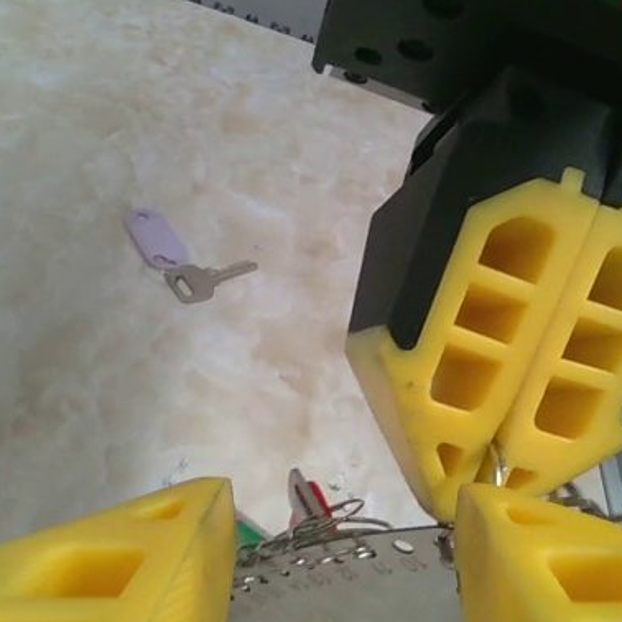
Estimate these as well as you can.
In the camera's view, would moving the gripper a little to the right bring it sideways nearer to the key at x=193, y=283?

no

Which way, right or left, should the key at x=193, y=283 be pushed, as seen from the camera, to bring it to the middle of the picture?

right

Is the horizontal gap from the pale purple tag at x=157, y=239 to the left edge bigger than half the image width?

no

